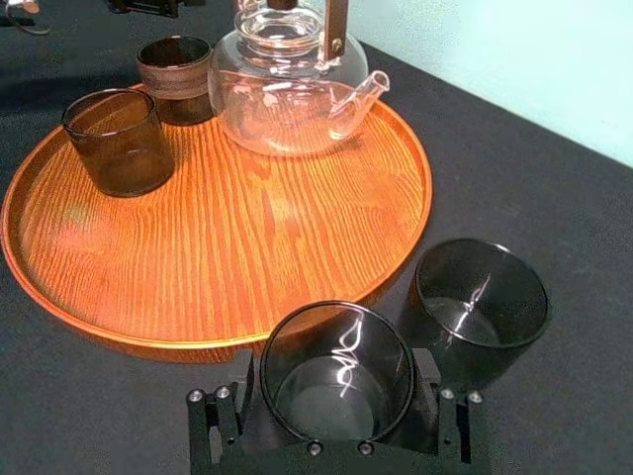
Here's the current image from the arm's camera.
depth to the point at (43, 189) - 12.4 inches
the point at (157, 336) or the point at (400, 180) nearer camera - the point at (157, 336)
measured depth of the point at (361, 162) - 13.5 inches
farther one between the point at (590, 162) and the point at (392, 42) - the point at (392, 42)
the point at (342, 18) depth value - 10.6 inches
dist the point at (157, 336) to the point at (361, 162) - 8.5 inches
